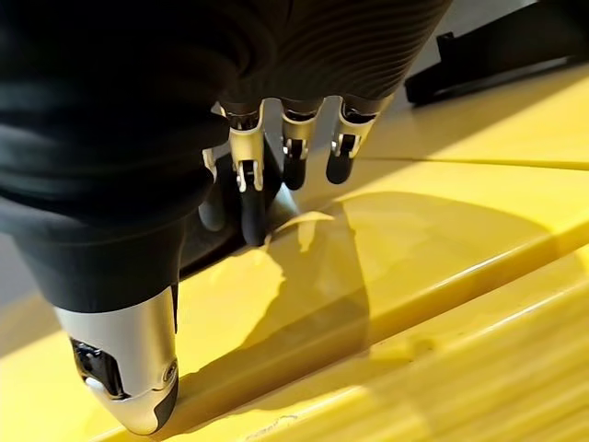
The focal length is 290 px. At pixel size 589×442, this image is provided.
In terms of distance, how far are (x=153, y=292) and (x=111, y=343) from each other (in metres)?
0.016

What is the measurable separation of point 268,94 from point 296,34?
25mm

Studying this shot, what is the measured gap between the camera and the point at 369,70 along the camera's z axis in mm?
78

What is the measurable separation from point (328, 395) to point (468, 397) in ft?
0.121

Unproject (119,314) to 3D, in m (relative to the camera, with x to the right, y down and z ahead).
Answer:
(-0.037, 0.018, 0.066)

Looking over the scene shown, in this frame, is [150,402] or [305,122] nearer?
[150,402]

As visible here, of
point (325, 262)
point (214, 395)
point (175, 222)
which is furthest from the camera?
point (325, 262)

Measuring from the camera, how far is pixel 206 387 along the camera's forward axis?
8.8cm

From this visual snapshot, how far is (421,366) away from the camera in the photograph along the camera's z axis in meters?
0.074

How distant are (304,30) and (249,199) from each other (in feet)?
0.344

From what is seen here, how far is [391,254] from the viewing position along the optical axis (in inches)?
4.17

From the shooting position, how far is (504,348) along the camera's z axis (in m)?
0.073

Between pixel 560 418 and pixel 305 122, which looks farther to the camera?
pixel 305 122

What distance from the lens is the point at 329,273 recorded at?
0.371ft

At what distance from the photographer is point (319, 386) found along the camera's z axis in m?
0.079

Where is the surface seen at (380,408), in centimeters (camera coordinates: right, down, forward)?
(2.6, 4.5, 7.6)

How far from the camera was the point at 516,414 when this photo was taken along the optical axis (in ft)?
0.257

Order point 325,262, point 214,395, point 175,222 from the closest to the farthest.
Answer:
1. point 175,222
2. point 214,395
3. point 325,262

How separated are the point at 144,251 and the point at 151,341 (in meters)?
0.027

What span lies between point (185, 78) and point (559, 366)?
109 mm

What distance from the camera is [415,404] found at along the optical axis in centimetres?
7.7

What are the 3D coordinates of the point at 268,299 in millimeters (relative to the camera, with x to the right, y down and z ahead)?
(-5, 26, 115)
